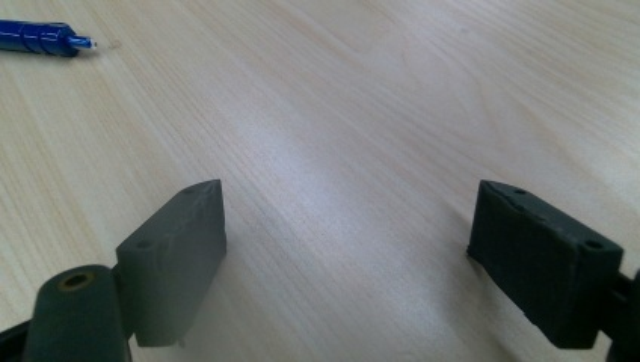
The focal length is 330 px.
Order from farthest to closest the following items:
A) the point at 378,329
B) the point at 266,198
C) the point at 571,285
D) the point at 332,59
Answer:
1. the point at 332,59
2. the point at 266,198
3. the point at 378,329
4. the point at 571,285

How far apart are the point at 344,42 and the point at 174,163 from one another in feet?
0.299

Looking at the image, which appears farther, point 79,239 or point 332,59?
point 332,59

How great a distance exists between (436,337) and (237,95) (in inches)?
4.37

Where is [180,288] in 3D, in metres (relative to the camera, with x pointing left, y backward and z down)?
(0.028, -0.066, 0.022)

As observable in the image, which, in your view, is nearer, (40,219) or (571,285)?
(571,285)

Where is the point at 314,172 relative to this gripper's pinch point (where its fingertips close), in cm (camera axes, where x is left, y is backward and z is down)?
(1.0, -0.3, -0.9)

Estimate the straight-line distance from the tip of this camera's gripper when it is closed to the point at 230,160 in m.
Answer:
0.044

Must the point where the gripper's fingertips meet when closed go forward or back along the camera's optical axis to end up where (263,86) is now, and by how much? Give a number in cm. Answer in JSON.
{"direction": "forward", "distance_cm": 2.4}

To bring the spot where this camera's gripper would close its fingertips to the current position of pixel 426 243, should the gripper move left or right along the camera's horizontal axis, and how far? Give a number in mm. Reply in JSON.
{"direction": "right", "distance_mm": 25}

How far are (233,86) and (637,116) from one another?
16.1 cm

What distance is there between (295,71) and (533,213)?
10.5cm

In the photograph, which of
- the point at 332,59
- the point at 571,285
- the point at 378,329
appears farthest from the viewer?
the point at 332,59

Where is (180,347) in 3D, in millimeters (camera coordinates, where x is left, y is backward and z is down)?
(38, -89, 46)

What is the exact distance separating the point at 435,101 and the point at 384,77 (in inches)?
0.93

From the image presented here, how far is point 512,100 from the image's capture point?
132 mm

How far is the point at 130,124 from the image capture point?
127 mm

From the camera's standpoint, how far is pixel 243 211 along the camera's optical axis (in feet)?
0.356

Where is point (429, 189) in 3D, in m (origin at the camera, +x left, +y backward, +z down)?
(-0.038, -0.112, 0.003)

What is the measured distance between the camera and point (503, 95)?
0.133 meters

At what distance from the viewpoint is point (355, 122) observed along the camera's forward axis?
0.127 metres

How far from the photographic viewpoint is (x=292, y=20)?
15.8 cm

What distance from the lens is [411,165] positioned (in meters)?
0.117

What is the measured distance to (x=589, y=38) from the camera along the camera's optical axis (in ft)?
0.492

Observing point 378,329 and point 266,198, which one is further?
point 266,198

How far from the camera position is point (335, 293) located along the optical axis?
0.314ft
